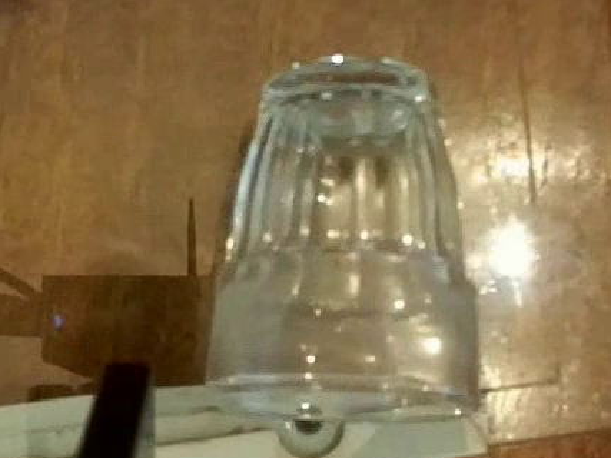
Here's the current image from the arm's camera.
How far is point (585, 43) located from point (36, 254) in inches?
=> 5.8 in.
How far is point (590, 358) located from point (42, 358) in inches?
=> 5.4 in.
How far is point (563, 258) located from point (251, 375) in inches?
=> 4.2 in.
Work out how far point (42, 358) is from the camera's viewpoint. Measure in inches.
=> 9.7 in.
Give me the depth of point (251, 375). Measure in inches.
=> 7.6 in.
What depth does the camera see point (585, 43) at in inches?
=> 10.7 in.
Let me know the depth of point (92, 66). Measure in inches.
=> 9.9 in.
